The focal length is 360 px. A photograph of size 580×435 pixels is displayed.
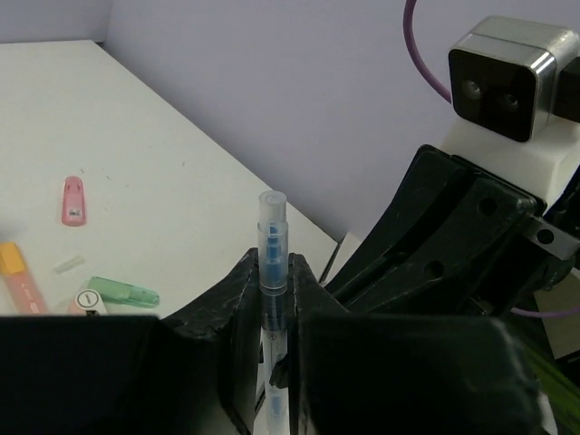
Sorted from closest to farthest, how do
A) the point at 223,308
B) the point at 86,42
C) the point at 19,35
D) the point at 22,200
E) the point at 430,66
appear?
the point at 223,308
the point at 22,200
the point at 430,66
the point at 19,35
the point at 86,42

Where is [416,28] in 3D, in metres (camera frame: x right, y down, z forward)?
(0.202, -0.308, 0.564)

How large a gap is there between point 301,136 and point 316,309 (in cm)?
67.5

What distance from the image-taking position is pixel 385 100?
0.639 m

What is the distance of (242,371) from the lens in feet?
0.281

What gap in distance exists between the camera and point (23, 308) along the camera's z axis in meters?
0.367

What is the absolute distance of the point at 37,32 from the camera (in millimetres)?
658

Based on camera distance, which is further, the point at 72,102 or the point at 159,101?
the point at 159,101

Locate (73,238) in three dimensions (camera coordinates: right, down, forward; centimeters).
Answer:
(-27.9, 2.3, 45.6)

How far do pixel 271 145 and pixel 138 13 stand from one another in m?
0.394

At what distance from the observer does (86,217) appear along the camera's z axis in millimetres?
485

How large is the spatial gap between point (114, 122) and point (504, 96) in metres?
0.651

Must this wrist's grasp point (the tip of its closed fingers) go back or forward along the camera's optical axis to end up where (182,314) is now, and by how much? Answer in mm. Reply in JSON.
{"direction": "back", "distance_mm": 68}

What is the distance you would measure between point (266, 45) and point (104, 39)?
0.405 meters

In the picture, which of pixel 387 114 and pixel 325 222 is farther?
pixel 325 222

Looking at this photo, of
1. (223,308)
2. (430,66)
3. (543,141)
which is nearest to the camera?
(223,308)

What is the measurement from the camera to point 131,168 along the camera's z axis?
0.589 meters

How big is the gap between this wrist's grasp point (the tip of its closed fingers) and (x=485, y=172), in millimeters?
103

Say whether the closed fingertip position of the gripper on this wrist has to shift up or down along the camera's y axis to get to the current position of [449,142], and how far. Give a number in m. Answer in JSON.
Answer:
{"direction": "up", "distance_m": 0.055}

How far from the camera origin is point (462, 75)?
153mm

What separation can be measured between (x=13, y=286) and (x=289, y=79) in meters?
0.550

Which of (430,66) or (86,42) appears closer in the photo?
(430,66)

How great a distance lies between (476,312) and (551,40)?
11.3cm

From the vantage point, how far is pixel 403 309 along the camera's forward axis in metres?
0.149

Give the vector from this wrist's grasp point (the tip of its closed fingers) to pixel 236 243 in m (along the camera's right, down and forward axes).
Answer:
(-0.084, 0.022, 0.458)

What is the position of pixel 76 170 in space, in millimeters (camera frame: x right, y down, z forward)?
(-319, -75, 527)

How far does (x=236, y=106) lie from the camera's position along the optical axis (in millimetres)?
756
